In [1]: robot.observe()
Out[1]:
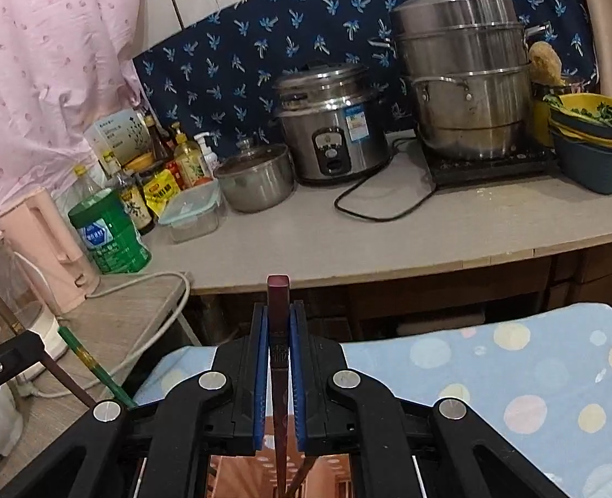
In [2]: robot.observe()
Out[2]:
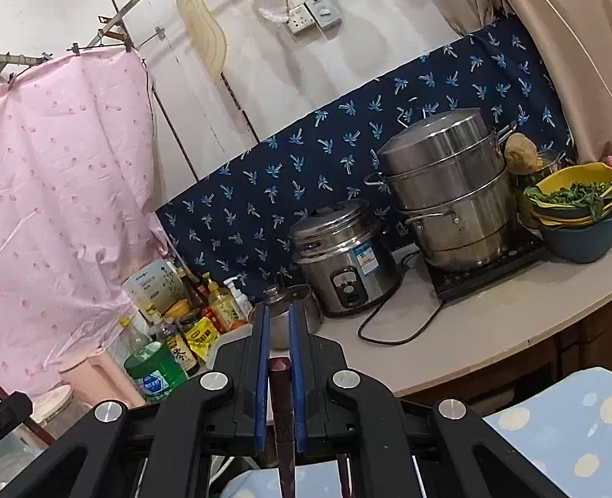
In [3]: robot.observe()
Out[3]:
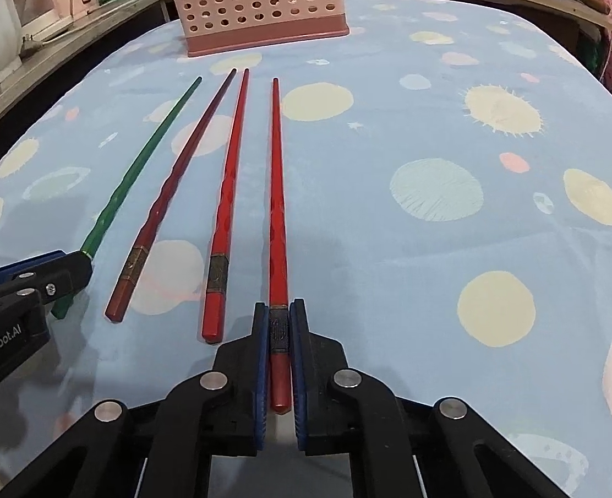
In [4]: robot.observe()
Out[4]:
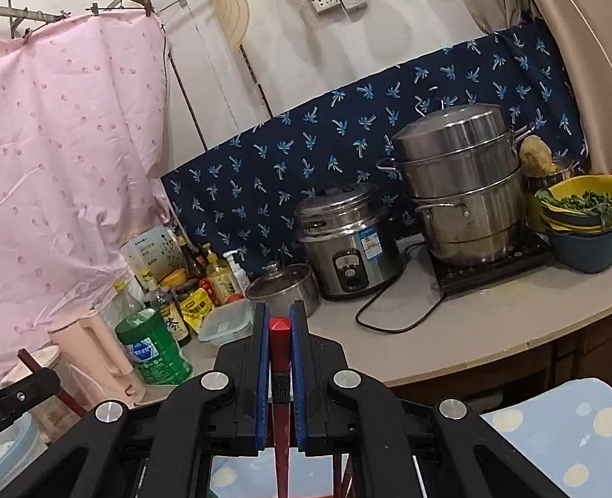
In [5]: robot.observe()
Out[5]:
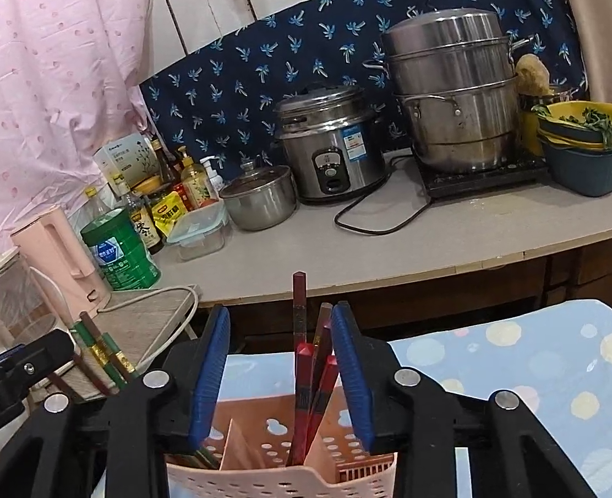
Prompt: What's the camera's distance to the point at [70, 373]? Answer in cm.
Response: Approx. 45.2 cm

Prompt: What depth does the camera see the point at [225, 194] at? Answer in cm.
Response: Approx. 81.7 cm

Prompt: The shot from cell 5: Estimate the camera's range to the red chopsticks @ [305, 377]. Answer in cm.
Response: Approx. 14.1 cm

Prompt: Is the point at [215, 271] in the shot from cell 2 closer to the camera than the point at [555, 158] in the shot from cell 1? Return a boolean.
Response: False

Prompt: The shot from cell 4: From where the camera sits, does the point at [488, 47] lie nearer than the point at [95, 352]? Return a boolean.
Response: False

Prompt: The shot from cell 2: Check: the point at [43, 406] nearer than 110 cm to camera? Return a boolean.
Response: True

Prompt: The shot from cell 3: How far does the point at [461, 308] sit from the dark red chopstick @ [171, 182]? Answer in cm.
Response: Approx. 16.7 cm

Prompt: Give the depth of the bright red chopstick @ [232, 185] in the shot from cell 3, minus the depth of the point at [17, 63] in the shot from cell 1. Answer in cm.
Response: -34.3 cm

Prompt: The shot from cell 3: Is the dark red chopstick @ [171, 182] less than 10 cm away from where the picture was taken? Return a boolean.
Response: False

